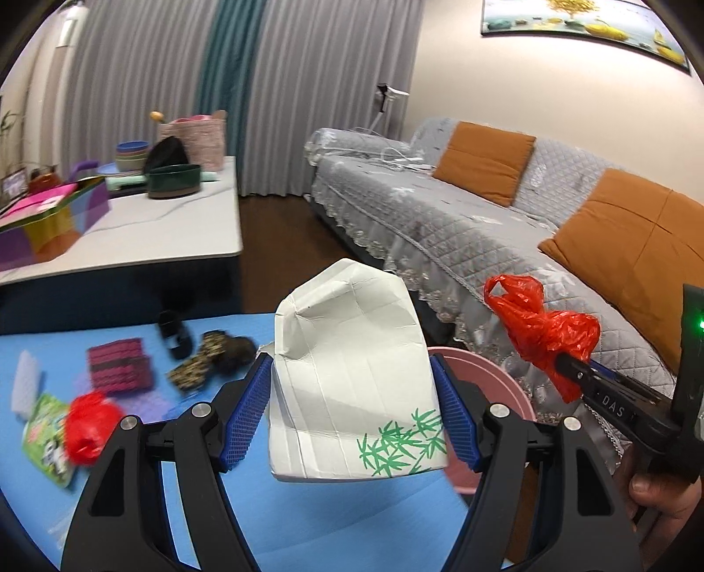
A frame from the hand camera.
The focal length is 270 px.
From where the camera stands, is point (516, 119) or point (441, 435) closer?
Answer:
Point (441, 435).
Report the depth value at point (481, 263). [millimeters] No need to be exact.
Answer:
589 millimeters.
Point (240, 247) or point (469, 321): which one is nearer the camera?
Answer:
Point (240, 247).
Camera distance of point (427, 306) in millimeters? No need to be exact.
Answer:
780 millimeters.
Checking: how far is point (381, 262) from my camera right now in millimeters? No need to be exact.
Answer:
1007 millimeters.
Say how far point (427, 306) is from point (516, 119). [millimeters] No need to be exact.
Answer:
1233 millimeters.
